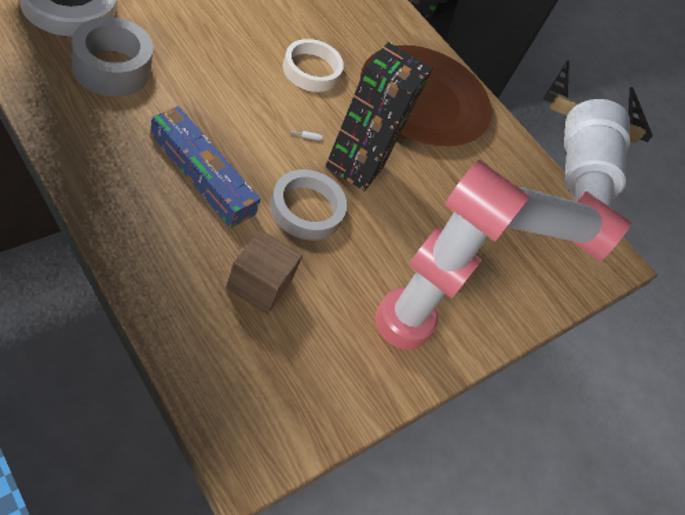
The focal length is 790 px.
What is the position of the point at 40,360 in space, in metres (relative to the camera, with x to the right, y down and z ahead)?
(-0.686, 0.233, 1.771)

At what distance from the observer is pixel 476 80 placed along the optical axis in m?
1.309

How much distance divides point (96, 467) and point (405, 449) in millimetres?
710

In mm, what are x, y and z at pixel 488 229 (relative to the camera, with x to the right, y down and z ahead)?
(141, -28, 771)

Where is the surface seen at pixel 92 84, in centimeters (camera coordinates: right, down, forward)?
(-35.0, -24.2, 108.2)

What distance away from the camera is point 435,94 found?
128.3 centimetres

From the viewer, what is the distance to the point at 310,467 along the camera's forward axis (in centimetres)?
88.5

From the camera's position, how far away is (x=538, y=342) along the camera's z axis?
106.9 centimetres

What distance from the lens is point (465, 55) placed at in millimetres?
2713

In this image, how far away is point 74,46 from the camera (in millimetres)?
1067

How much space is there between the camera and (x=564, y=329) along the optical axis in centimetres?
109.5

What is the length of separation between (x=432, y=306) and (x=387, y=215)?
0.697 ft

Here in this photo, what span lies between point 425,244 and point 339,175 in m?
0.288

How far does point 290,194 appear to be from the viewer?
109.0cm

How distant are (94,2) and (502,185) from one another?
28.15 inches

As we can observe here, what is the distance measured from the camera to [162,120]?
105.2 cm
